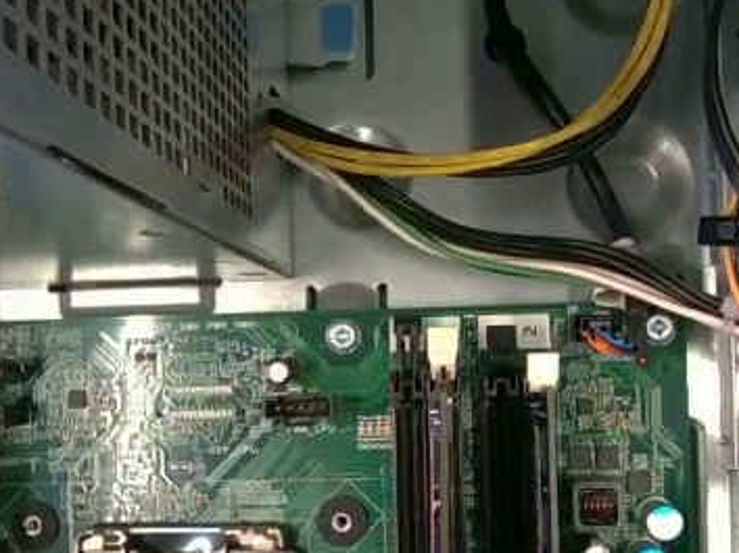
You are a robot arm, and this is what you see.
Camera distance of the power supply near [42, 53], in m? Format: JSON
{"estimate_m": 0.084}
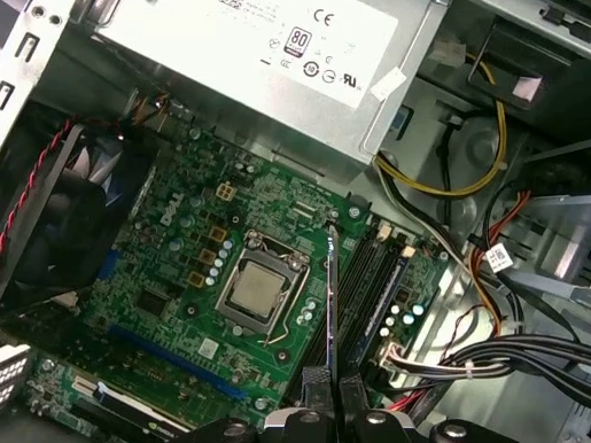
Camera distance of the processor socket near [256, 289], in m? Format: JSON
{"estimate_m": 0.332}
